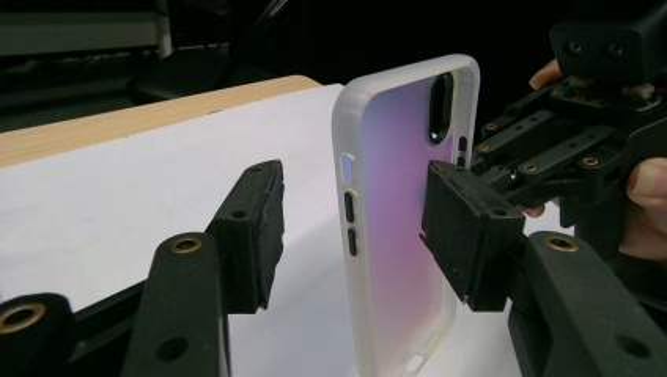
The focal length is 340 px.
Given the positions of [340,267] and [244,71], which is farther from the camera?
[244,71]

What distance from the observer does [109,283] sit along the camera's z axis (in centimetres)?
25.8

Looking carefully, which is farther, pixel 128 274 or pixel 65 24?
pixel 65 24

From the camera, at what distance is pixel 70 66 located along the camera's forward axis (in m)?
1.779

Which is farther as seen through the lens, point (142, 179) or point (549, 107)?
point (142, 179)

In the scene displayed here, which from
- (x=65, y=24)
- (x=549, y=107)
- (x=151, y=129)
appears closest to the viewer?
(x=549, y=107)

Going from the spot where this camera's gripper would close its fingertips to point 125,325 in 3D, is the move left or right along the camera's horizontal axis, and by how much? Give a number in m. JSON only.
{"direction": "left", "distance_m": 0.051}

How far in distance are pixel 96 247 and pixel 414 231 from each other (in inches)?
10.51

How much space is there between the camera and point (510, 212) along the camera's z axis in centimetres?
7.8

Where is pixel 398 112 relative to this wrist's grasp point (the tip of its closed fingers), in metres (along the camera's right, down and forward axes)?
(0.013, -0.028, 0.006)

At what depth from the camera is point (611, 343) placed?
0.159 feet

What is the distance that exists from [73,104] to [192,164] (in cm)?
156.9

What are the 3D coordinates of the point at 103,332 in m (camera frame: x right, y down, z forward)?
(-0.045, 0.028, 0.066)

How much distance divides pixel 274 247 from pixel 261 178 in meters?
0.020

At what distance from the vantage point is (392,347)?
0.159m

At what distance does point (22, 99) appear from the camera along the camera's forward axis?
1.475 meters

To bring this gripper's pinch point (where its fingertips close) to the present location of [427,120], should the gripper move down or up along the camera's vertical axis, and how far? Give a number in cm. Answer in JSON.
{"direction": "up", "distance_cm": 2.8}

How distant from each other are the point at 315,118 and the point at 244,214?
1.507 feet

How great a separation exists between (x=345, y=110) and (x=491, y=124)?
5.11 inches

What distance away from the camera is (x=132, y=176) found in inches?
13.85

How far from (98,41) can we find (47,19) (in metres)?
0.183

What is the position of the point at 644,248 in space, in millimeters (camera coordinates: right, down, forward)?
(186, 36, 203)

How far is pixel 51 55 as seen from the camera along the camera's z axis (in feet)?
5.645

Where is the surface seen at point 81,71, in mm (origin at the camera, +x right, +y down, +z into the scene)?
(-1315, -613, 1766)

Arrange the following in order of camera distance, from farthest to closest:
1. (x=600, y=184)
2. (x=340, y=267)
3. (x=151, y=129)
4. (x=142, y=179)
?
(x=151, y=129) > (x=142, y=179) > (x=340, y=267) > (x=600, y=184)

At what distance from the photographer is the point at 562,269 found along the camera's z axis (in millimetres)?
64

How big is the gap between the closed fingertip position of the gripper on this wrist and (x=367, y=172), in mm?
8
